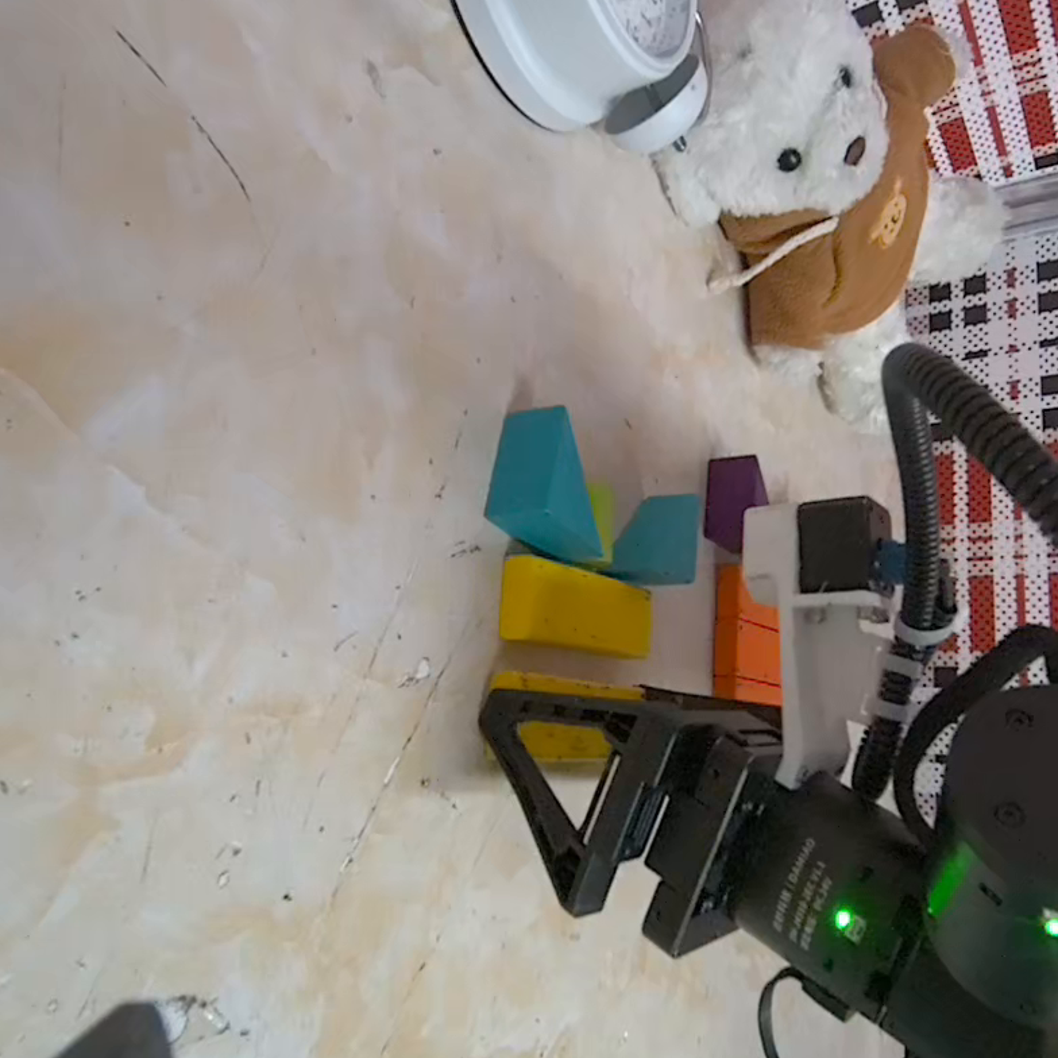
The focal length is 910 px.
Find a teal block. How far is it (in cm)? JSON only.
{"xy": [537, 483], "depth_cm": 33.3}
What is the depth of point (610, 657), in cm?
40.7
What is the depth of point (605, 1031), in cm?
39.3
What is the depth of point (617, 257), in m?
0.432
